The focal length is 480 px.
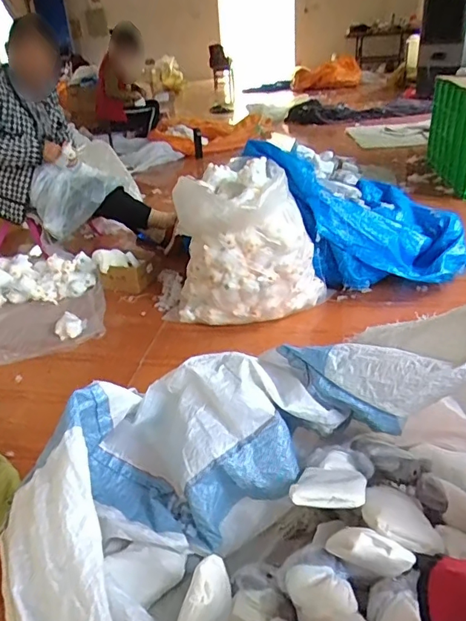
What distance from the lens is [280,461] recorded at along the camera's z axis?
813 mm

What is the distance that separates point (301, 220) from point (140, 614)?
1.10 m

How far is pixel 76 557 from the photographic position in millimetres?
629

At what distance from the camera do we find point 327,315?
1.60 meters

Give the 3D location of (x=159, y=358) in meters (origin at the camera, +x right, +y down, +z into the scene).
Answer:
(-0.217, 0.140, 1.417)

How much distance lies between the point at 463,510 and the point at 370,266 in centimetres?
95.9

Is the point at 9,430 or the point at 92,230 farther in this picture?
the point at 92,230

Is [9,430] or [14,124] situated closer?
[9,430]

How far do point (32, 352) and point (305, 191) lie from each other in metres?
0.98

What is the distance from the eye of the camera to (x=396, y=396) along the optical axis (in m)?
0.77

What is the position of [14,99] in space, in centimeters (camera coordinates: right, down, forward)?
(-78.0, -75.2, 171.1)

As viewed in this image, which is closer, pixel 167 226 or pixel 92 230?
pixel 167 226

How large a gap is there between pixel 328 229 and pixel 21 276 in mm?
1079

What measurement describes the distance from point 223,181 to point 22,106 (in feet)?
2.83

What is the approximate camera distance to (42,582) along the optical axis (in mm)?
615

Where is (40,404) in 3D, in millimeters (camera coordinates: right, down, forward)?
(-496, 241, 1239)

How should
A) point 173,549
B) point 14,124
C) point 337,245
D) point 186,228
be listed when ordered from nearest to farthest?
1. point 173,549
2. point 186,228
3. point 337,245
4. point 14,124

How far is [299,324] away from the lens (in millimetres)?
1510

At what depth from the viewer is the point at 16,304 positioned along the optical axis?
1.70 metres

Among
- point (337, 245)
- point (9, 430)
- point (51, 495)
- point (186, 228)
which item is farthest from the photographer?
point (337, 245)

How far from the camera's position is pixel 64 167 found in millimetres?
1841

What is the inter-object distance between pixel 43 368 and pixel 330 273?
942 mm

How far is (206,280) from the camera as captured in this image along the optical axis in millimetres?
1455
